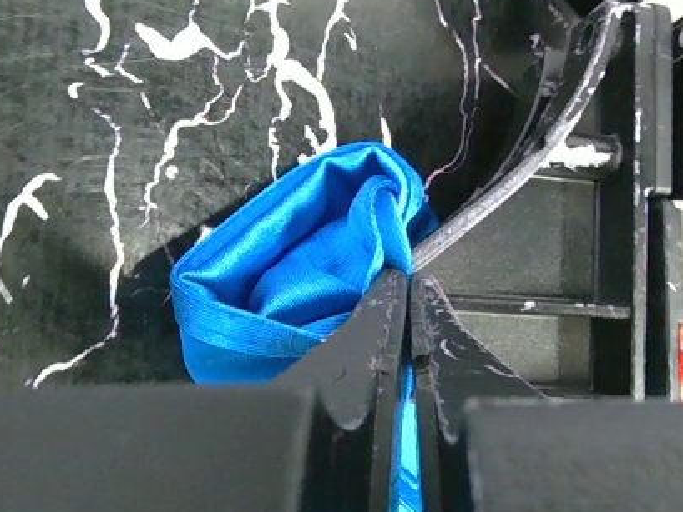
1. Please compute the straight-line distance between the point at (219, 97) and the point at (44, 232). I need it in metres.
About 0.050 m.
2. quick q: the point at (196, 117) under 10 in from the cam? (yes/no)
Yes.
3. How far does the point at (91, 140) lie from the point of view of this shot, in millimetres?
About 150 mm.
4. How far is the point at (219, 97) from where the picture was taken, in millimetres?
About 163 mm.
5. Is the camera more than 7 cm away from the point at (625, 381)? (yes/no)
Yes.
